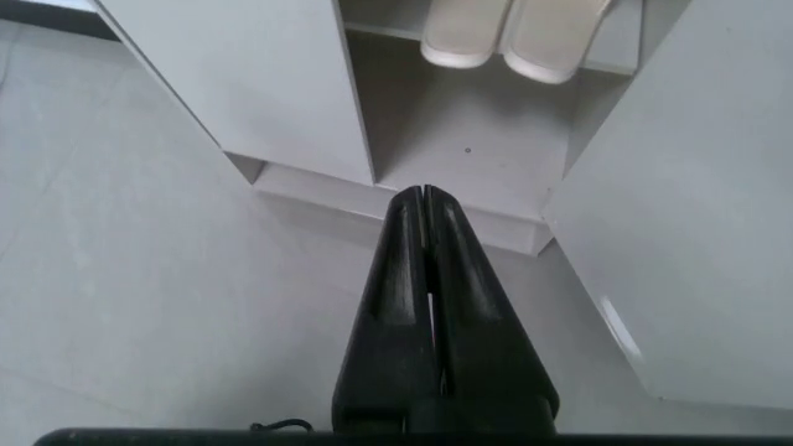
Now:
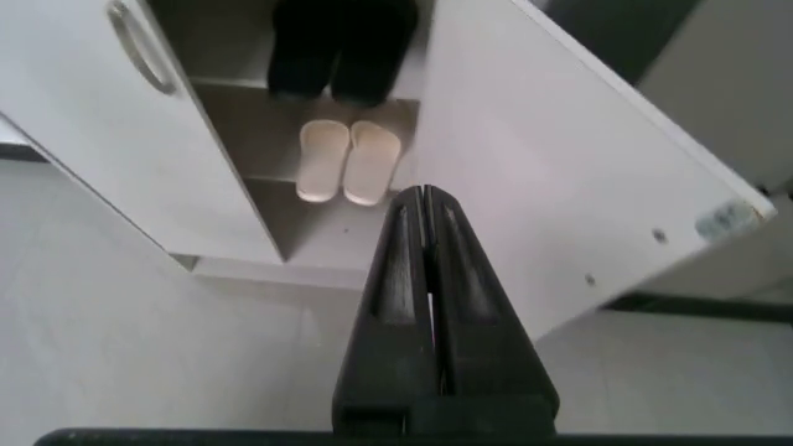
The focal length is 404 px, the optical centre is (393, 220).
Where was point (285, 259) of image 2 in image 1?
[377, 178]
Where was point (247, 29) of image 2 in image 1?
out of view
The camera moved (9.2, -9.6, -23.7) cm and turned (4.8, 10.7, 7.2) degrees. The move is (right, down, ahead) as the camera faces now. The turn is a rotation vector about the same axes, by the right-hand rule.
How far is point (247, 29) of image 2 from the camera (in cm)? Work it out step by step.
Same point in image 1: out of view, so can't triangulate
Depth ≈ 55.8 cm
